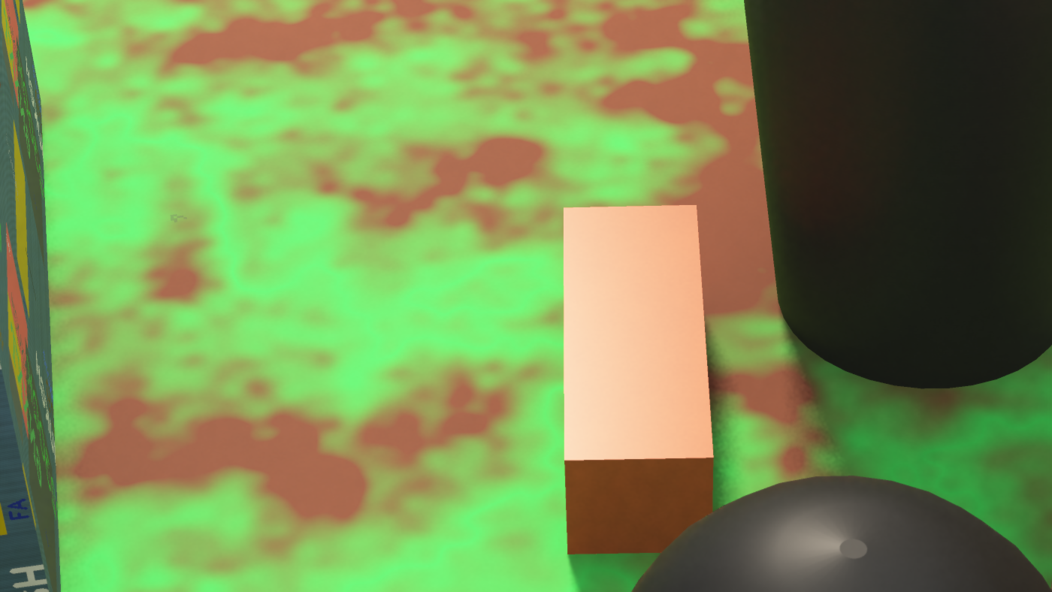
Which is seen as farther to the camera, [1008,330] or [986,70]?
[1008,330]

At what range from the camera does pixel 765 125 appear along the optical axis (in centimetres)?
44.0

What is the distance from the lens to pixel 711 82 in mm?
527

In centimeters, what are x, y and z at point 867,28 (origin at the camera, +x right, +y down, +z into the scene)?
(5.2, -4.1, 40.1)

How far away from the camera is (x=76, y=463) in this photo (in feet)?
1.464

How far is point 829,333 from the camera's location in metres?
0.454

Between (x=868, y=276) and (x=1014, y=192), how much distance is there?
30 mm

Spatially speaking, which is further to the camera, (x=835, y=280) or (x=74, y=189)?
(x=74, y=189)

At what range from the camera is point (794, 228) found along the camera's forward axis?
44.5 centimetres

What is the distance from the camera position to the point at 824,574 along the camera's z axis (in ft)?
1.078

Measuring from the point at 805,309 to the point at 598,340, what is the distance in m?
0.043

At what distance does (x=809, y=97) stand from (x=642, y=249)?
0.048 metres

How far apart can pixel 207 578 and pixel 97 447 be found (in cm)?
3.9

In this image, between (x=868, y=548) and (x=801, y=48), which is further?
(x=801, y=48)

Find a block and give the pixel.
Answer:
(634, 379)

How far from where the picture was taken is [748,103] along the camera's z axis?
1.708ft

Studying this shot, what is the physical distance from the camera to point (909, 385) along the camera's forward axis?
0.454 meters

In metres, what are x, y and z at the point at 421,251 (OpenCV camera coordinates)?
(-0.019, -0.008, 0.488)
